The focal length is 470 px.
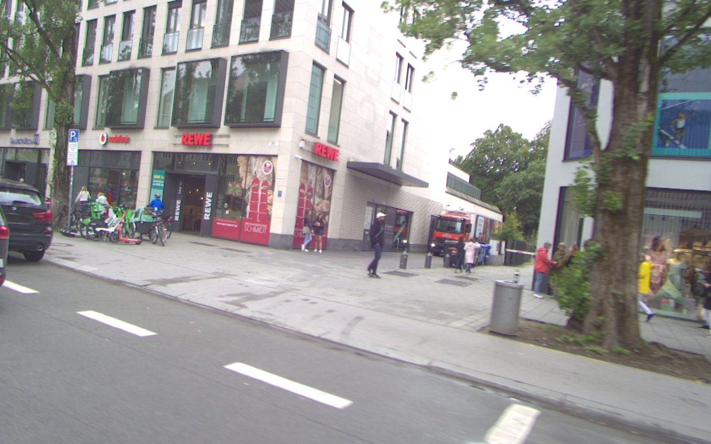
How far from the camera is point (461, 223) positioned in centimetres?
3540

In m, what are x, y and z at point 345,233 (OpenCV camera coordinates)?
(-0.58, 0.57, 25.01)

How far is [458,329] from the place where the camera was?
7946 mm

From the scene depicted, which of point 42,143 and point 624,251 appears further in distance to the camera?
point 42,143

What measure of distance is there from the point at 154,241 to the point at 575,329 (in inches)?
566

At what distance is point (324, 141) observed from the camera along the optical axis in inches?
882

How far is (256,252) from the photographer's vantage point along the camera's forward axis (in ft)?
57.3

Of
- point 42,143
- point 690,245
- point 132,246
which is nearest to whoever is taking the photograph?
point 132,246

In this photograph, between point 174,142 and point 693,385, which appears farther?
point 174,142

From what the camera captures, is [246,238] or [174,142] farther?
[174,142]

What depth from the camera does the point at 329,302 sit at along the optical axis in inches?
365

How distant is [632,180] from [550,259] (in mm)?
7073

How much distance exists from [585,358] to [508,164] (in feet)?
227

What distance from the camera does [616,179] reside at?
8.01 meters

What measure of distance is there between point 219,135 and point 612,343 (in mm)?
19018

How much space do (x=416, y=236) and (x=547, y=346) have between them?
2646 centimetres

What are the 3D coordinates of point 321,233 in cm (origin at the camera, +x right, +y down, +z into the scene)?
(-159, 51, 2150)

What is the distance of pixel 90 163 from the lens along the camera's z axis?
1104 inches

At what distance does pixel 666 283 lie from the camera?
14334 millimetres

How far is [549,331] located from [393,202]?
21.8 m

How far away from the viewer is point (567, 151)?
51.9 ft

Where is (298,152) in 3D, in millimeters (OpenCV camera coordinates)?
(-2514, -2936, 20752)

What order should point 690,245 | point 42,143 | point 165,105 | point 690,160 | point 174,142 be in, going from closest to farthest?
point 690,160 < point 690,245 < point 174,142 < point 165,105 < point 42,143
